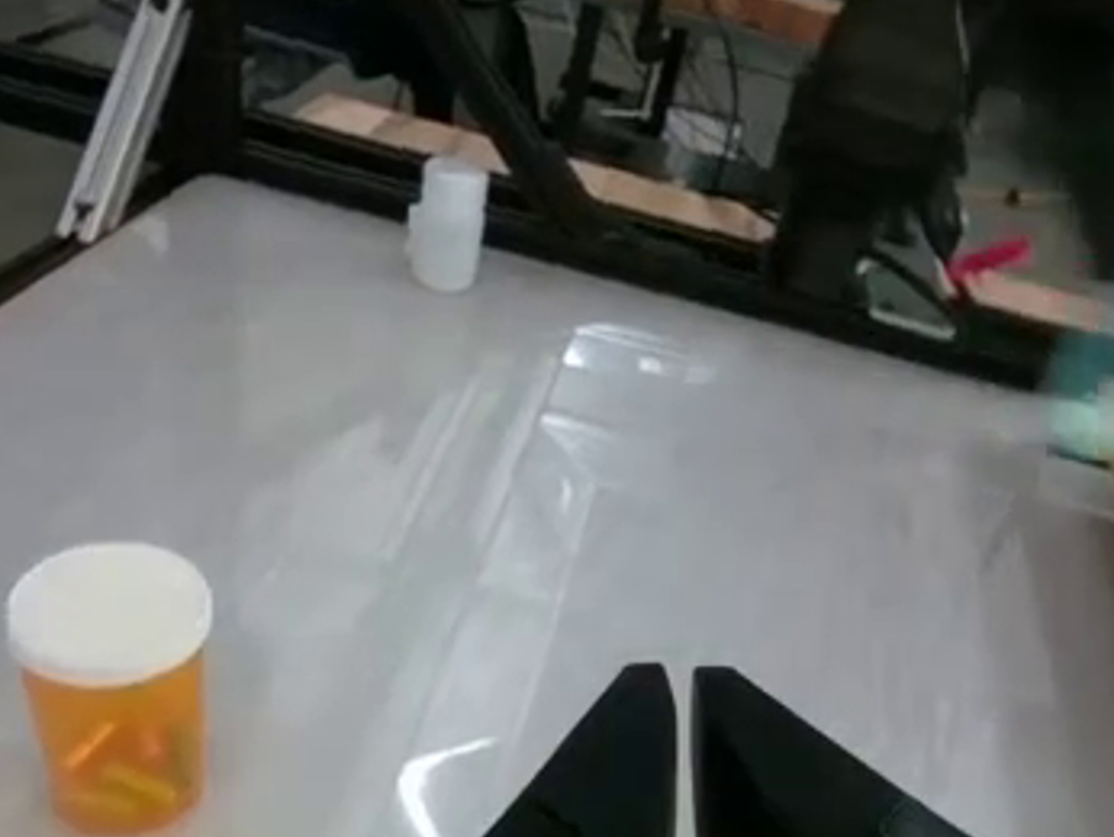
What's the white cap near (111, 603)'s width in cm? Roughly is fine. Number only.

4

